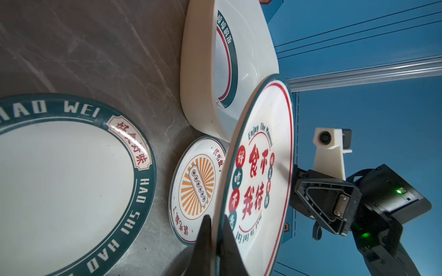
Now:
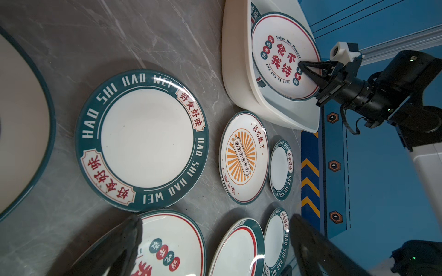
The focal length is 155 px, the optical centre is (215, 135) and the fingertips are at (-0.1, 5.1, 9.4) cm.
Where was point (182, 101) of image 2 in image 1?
[118, 134]
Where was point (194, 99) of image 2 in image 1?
[137, 130]
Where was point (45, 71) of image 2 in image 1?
out of view
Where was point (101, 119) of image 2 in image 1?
out of view
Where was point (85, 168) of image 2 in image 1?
out of view
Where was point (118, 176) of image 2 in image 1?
out of view
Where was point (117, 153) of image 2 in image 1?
out of view
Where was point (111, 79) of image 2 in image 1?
out of view
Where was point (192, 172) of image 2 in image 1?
[129, 227]
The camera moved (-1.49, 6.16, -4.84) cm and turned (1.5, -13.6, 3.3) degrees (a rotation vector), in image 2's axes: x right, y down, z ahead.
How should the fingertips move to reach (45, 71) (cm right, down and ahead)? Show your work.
In image 1: out of view, so can't triangulate
Estimated depth ~ 15.7 cm
Right of the camera ~ -17.3 cm
Down from the camera ~ -6.1 cm
From the fingertips = (right, down, depth) - fingertips = (-17.3, -6.1, 15.7) - (-0.1, 5.1, 9.4) = (-17.2, -11.2, 6.3) cm
Between the fingers? no
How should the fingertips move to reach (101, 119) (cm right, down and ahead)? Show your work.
In image 1: out of view, so can't triangulate
Estimated depth ~ 18.0 cm
Right of the camera ~ -13.3 cm
Down from the camera ~ -1.7 cm
From the fingertips = (right, down, depth) - fingertips = (-13.3, -1.7, 18.0) - (-0.1, 5.1, 9.4) = (-13.2, -6.8, 8.6) cm
Between the fingers? no
